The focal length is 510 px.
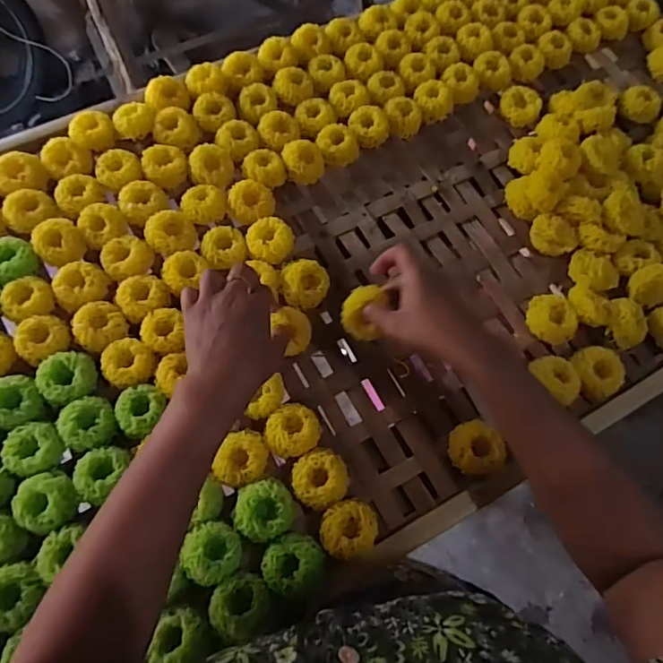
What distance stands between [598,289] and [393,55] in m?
0.388

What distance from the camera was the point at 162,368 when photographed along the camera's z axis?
48.9 cm

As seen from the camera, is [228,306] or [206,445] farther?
[228,306]

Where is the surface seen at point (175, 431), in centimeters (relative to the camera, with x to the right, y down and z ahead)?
(-11.7, 7.5, 38.1)

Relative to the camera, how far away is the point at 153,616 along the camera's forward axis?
0.354 meters

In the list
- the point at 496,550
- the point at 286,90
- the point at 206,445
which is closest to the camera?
the point at 206,445

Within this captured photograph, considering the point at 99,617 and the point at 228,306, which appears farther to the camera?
the point at 228,306

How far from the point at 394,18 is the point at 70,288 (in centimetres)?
54.1

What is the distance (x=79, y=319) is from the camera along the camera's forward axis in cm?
50.3

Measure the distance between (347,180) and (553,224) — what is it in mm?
243

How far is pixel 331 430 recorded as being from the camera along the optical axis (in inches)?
19.84

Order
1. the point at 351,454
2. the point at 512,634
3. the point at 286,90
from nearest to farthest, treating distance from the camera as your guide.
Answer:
the point at 512,634 < the point at 351,454 < the point at 286,90

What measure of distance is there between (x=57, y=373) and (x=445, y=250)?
1.408 feet

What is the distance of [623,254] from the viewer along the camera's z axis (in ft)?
1.864

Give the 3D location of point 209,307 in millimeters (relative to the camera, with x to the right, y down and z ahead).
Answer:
(-106, -21, 440)

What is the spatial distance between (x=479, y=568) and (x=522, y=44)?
4.041 ft

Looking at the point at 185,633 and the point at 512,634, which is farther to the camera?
the point at 185,633

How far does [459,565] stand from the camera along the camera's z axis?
1.363 m

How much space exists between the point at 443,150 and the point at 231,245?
0.975 feet

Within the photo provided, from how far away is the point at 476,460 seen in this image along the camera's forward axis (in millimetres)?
476

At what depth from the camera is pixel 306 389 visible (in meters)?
0.517

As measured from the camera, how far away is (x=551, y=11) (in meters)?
0.706

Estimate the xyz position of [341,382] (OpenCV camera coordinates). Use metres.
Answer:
(0.011, 0.052, 0.521)
